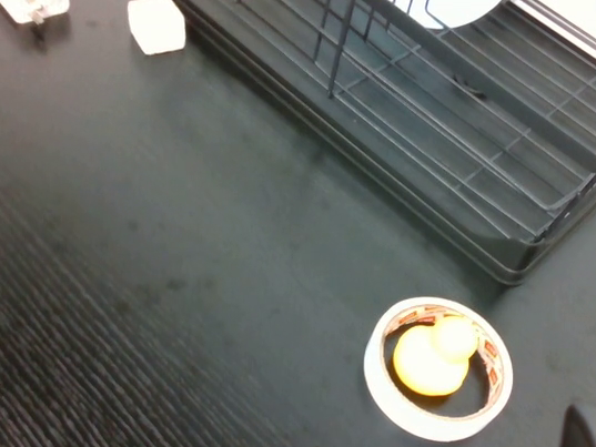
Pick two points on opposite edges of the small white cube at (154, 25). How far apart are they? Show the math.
Actual span ≈ 4.4 cm
Edge pixels: (129, 29), (185, 21)
Apparent span = √((185 - 129)² + (29 - 21)²) = 57 px
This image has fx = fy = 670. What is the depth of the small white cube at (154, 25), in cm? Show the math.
Distance = focal length · actual span / apparent span = 670 · 4.4 / 57 = 51.7 cm
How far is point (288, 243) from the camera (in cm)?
46.6
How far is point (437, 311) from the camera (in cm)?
44.7
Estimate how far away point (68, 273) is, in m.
0.417
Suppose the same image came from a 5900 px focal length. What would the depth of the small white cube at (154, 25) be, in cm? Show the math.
Distance = focal length · actual span / apparent span = 5900 · 4.4 / 57 = 455.4 cm
